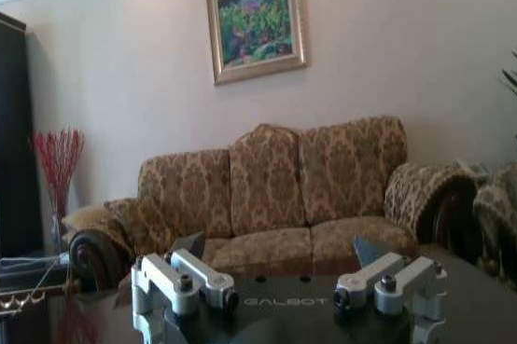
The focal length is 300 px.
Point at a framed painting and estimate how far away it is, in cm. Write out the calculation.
Location: (254, 10)
Edge pixels: (210, 29), (302, 20)
Apparent size = √((302 - 210)² + (29 - 20)²) = 92 px
True size ≈ 79.2 cm
Depth = focal length · true size / apparent size = 300 · 79.2 / 92 = 258.3 cm
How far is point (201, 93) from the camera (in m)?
2.66
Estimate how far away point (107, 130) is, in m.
2.76
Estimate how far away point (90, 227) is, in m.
1.82
